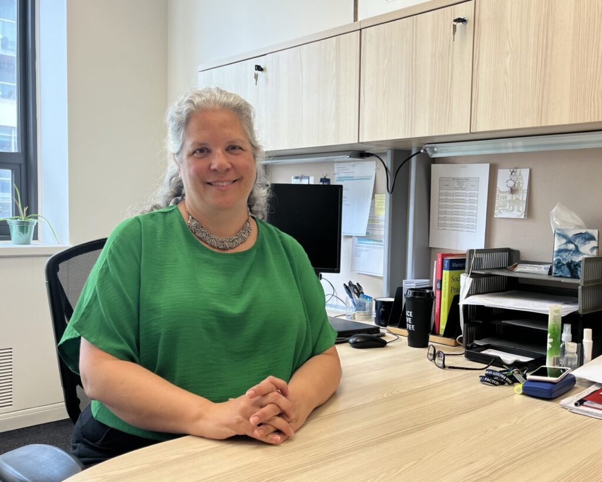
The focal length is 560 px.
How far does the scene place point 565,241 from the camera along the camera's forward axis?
61.9 inches

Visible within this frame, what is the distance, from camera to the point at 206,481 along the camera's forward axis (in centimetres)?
85

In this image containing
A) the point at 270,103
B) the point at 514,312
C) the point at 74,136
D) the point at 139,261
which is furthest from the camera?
the point at 74,136

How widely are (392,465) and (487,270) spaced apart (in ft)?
3.05

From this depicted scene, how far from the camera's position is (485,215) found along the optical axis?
75.5 inches

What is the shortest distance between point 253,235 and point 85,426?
1.93ft

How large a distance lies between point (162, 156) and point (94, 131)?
0.42m

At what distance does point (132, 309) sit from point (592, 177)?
1363 millimetres

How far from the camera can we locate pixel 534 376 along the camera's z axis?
1.29 meters

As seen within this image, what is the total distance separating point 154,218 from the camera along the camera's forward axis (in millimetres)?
1314

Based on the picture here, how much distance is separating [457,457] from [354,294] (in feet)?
4.17

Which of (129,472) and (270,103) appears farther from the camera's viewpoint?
(270,103)

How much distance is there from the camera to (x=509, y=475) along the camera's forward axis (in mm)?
894

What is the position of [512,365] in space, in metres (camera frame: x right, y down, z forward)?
(0.56, 0.33, 1.48)

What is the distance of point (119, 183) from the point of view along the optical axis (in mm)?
3289

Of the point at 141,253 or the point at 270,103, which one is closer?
the point at 141,253

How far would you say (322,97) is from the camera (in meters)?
2.00

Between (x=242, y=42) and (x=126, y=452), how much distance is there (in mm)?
2309

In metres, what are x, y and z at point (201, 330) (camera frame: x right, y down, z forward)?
(-0.21, 0.19, 1.19)

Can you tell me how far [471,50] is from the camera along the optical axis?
1568 mm

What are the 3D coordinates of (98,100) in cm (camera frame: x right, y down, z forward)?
(-116, -80, 318)

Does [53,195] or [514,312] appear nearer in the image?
[514,312]

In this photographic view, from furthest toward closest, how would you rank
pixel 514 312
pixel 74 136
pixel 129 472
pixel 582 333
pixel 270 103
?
pixel 74 136 → pixel 270 103 → pixel 514 312 → pixel 582 333 → pixel 129 472
